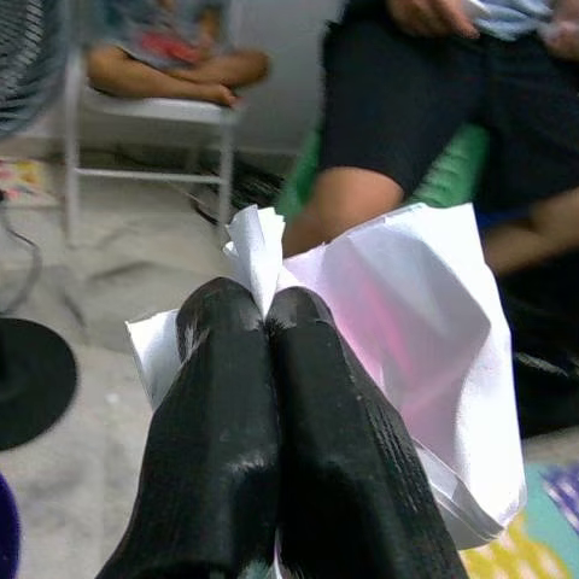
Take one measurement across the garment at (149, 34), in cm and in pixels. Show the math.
True span: about 29.5 cm
Edge pixels: (104, 34), (226, 34)
Span in the image = 226 - 104 = 122 px
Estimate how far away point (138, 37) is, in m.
1.03
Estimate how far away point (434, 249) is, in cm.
10.4
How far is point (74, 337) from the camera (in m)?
1.02
